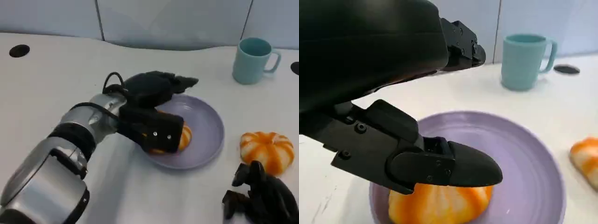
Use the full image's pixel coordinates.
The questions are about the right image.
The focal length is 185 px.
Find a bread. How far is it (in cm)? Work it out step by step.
Pixel: (439, 205)
Endpoints: (388, 203), (488, 203)
Span in pixels = 488 - 388 = 100 px
Real span ~ 8.9 cm
Distance from the camera = focal length * real span / span in pixels = 185 * 8.9 / 100 = 16.5 cm
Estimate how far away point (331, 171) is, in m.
0.225
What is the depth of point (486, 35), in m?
0.443
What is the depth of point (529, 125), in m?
0.283
